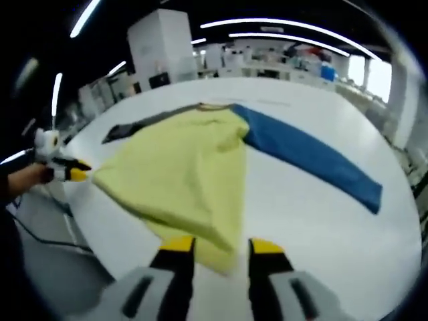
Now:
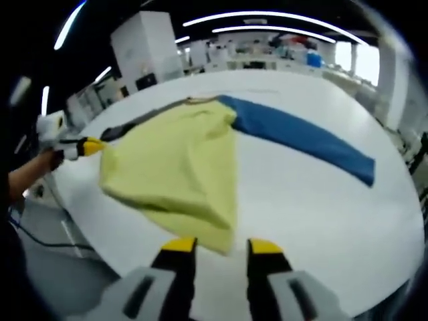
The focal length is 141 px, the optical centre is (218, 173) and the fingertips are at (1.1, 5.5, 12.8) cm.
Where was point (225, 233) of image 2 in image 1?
[227, 255]
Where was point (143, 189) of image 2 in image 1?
[146, 199]
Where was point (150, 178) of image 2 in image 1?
[155, 187]
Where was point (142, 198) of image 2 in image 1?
[144, 208]
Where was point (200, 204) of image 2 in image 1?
[203, 222]
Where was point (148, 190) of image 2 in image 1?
[151, 201]
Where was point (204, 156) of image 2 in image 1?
[212, 170]
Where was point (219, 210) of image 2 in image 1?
[222, 230]
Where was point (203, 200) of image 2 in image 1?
[207, 218]
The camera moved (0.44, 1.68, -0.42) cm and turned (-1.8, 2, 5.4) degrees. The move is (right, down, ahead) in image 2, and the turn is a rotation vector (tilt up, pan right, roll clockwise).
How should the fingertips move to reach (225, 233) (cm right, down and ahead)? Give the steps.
Same point in image 1: (227, 255)
Lens distortion: too large to triangulate
Depth by eye ≈ 13.9 cm
Right of the camera ≈ 0.7 cm
Down from the camera ≈ 6.3 cm
Offset = (right, down, depth) − fingertips = (0.7, 6.3, 13.9) − (1.1, 5.5, 12.8) = (-0.4, 0.8, 1.1) cm
Between the fingers? maybe
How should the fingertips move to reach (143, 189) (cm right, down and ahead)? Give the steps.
Same point in image 1: (146, 199)
Lens distortion: too large to triangulate
Depth by eye ≈ 19.1 cm
Right of the camera ≈ -11.4 cm
Down from the camera ≈ 2.4 cm
Offset = (right, down, depth) − fingertips = (-11.4, 2.4, 19.1) − (1.1, 5.5, 12.8) = (-12.5, -3.1, 6.3) cm
Between the fingers? no
